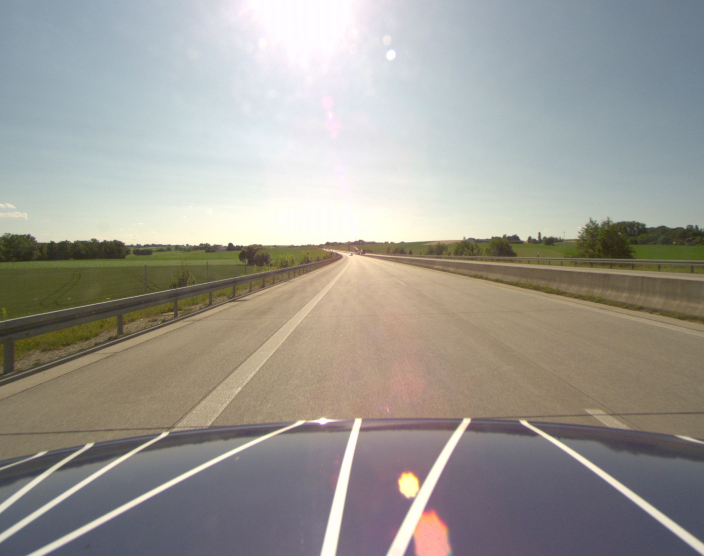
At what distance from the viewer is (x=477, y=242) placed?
237 ft

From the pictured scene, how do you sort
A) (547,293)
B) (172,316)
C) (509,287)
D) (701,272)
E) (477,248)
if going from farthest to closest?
1. (477,248)
2. (701,272)
3. (509,287)
4. (547,293)
5. (172,316)

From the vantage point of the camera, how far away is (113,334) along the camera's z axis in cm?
742

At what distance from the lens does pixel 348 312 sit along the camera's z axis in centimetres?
926

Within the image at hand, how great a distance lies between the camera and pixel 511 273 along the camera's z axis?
47.7 feet

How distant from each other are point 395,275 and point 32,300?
5733 cm

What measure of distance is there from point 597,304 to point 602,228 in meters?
29.4

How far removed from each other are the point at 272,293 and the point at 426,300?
7106mm

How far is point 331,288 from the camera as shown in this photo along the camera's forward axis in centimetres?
1557

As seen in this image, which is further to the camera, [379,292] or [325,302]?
[379,292]

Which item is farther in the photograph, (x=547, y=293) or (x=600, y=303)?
(x=547, y=293)

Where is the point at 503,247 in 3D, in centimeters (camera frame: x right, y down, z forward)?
(2707, -551, 5650)

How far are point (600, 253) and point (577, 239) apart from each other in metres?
3.05

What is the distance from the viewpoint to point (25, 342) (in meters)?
4.76

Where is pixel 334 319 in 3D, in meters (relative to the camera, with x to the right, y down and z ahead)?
(-0.45, 1.05, 8.35)

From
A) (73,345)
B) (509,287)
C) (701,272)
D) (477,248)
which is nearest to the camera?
(73,345)

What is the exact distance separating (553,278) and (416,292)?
491 cm

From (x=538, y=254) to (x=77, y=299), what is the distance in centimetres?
6557

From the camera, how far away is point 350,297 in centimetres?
1251

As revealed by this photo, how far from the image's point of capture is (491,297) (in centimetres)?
1104

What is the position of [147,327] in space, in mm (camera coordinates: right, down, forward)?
(-5019, 1205, 8108)

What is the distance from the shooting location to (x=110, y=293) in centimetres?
5974
